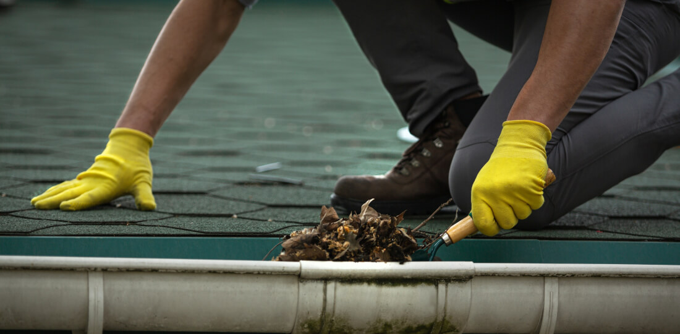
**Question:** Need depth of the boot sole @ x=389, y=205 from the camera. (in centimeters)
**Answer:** 143.7 centimeters

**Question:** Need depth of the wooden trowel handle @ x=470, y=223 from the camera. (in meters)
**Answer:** 1.162 meters

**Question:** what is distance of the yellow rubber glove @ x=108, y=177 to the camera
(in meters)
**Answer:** 1.377 meters

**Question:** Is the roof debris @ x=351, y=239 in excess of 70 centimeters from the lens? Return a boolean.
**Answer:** True

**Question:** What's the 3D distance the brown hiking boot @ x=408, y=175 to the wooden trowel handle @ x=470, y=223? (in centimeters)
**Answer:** 29.4 centimeters

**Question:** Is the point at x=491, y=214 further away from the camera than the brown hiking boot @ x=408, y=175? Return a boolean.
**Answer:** False

